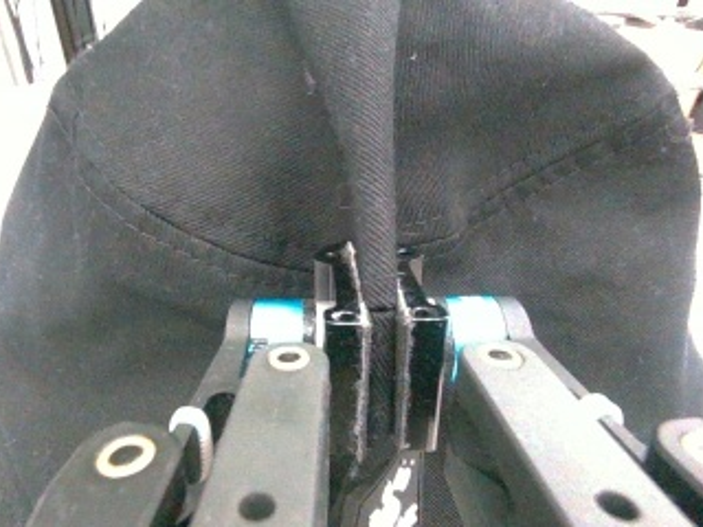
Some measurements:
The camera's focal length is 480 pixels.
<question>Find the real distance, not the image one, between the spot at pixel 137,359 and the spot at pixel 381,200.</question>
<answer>Roughly 7.3 cm</answer>
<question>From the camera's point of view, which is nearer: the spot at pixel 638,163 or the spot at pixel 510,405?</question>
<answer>The spot at pixel 510,405</answer>
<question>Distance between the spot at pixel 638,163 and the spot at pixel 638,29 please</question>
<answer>Roughly 149.2 cm</answer>
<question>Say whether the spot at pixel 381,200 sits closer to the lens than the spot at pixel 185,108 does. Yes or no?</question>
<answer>Yes</answer>
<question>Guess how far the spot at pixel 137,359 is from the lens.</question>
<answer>Roughly 11.4 cm</answer>
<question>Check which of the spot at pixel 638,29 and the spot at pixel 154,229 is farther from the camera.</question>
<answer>The spot at pixel 638,29</answer>
